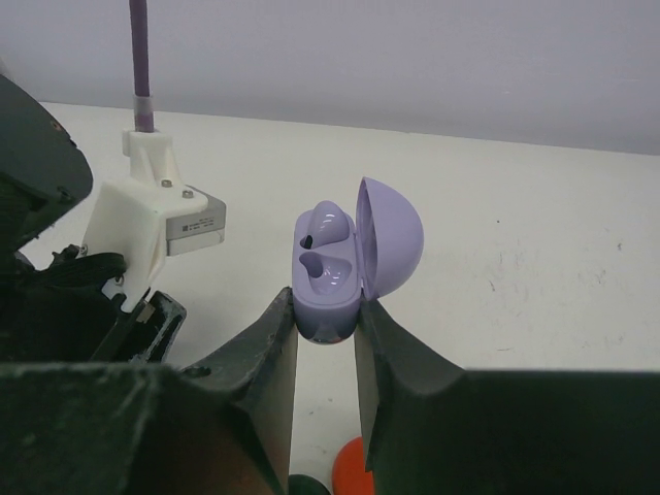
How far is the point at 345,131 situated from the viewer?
0.598 meters

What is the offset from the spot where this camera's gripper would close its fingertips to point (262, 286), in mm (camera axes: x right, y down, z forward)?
(-63, 16, 228)

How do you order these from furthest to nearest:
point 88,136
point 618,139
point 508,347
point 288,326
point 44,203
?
1. point 88,136
2. point 618,139
3. point 508,347
4. point 44,203
5. point 288,326

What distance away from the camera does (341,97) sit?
1.986ft

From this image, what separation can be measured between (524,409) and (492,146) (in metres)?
0.582

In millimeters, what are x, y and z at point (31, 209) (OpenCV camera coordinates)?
(-99, -13, 131)

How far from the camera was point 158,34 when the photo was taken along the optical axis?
0.608 metres

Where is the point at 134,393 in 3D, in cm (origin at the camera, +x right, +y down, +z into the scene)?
(-1.6, 1.2, 3.3)

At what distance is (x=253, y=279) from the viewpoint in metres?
0.383

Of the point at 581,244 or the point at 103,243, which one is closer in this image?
the point at 103,243

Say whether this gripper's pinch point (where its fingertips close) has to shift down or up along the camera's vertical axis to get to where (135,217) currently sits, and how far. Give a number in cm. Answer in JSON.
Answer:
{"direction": "up", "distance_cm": 3.4}

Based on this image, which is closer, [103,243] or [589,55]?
[103,243]

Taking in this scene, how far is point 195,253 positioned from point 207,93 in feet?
1.185

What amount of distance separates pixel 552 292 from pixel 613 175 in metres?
0.239

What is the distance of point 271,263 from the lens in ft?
1.305

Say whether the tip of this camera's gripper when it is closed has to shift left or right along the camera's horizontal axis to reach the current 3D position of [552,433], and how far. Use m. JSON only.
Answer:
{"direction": "right", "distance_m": 0.019}

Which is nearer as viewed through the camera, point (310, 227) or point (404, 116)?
point (310, 227)

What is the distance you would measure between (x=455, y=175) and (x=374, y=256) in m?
0.431

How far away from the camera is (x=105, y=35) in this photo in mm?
631

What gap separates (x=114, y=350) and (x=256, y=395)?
0.525 feet

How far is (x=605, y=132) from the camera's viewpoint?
0.547 m

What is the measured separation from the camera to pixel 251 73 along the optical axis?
615 millimetres

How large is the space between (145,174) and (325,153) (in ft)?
1.224

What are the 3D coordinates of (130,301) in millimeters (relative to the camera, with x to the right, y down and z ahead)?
(-98, 25, 194)

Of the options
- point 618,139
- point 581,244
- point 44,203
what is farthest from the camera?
point 618,139

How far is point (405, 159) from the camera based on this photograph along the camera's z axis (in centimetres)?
53.6

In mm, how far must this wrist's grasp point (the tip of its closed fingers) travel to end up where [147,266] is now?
97
